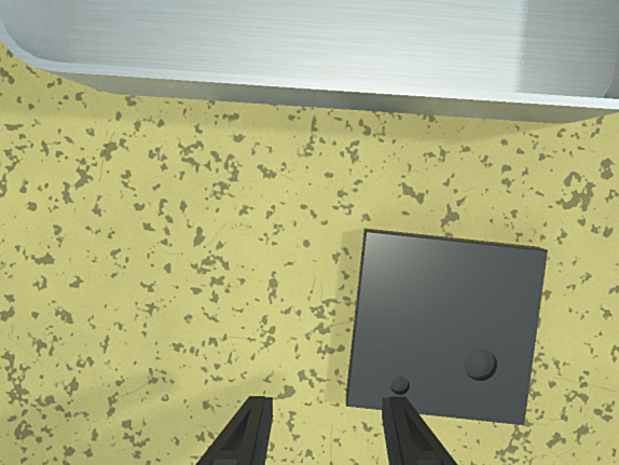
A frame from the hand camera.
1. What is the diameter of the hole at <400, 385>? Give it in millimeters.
6 millimetres
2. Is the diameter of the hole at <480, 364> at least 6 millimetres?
yes
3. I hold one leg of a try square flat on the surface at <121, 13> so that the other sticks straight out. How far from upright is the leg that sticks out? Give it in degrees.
0°
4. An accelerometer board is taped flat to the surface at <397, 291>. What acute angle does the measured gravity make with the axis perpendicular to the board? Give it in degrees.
0°
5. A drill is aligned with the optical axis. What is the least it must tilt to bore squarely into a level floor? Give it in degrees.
7°
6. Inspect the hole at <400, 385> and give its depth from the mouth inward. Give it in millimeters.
3 millimetres
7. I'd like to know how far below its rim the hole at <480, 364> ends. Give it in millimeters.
3 millimetres
